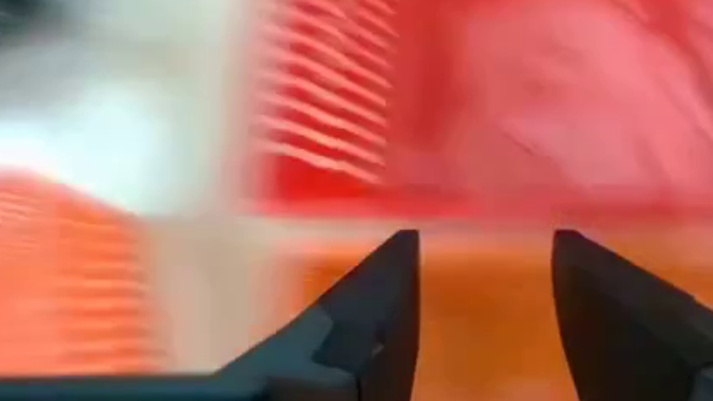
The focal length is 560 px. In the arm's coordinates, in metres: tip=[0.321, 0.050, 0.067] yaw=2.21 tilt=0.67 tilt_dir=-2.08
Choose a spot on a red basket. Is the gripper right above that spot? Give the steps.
Red basket: pixel (580, 40)
Spot straight below the gripper: (546, 275)
Error right in the image ~ 0.015 m
Error up in the image ~ 0.081 m
Image right, in the arm's axes = (cos(yaw), sin(yaw)) = (cos(2.21), sin(2.21)) = (-0.597, 0.803)
Image up, in the arm's axes = (-sin(yaw), cos(yaw)) = (-0.803, -0.597)
Move = error right * image right + error up * image up = 0.015 * (-0.597, 0.803) + 0.081 * (-0.803, -0.597) = (-0.074, -0.036) m
Goal = tip + move = (0.321, 0.050) + (-0.074, -0.036) = (0.247, 0.014) m
Distance to move = sqrt((-0.074)**2 + (-0.036)**2) = 0.082 m
Lined up (within 0.02 m)? 0.082 >= 0.02, so no
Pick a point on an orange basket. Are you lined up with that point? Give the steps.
Orange basket: pixel (23, 299)
Spot straight below the gripper: (546, 275)
Error right in the image ~ -0.224 m
Error up in the image ~ -0.008 m
Image right, in the arm's axes = (cos(yaw), sin(yaw)) = (cos(2.21), sin(2.21)) = (-0.597, 0.803)
Image up, in the arm's axes = (-sin(yaw), cos(yaw)) = (-0.803, -0.597)
Move = error right * image right + error up * image up = -0.224 * (-0.597, 0.803) + (-0.008) * (-0.803, -0.597) = (0.140, -0.175) m
Goal = tip + move = (0.321, 0.050) + (0.140, -0.175) = (0.461, -0.125) m
Distance to move = sqrt(0.140**2 + (-0.175)**2) = 0.224 m
Lined up (within 0.02 m)? 0.224 >= 0.02, so no
